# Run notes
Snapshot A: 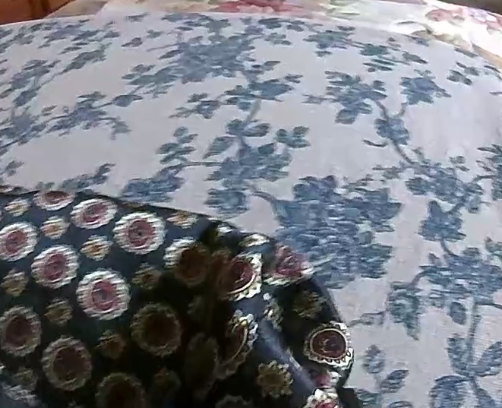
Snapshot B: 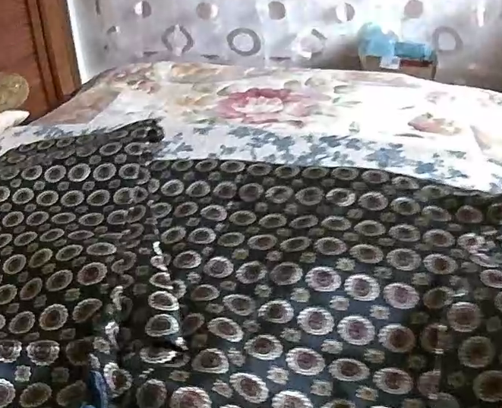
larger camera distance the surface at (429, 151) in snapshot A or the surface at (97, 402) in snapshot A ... the surface at (429, 151) in snapshot A
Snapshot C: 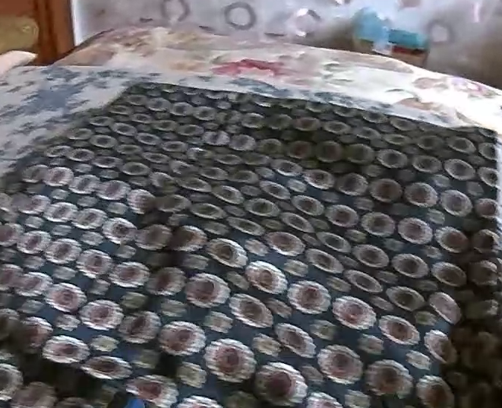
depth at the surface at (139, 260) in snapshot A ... 6 inches
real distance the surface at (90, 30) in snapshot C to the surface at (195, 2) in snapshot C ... 24 inches
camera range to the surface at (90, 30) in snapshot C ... 92 inches
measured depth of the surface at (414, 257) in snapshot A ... 6 inches
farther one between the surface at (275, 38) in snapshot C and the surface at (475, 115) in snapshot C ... the surface at (275, 38) in snapshot C
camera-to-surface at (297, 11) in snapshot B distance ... 78 inches
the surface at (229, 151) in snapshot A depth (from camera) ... 8 inches
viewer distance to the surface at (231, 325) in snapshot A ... 4 inches
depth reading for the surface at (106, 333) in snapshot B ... 9 inches
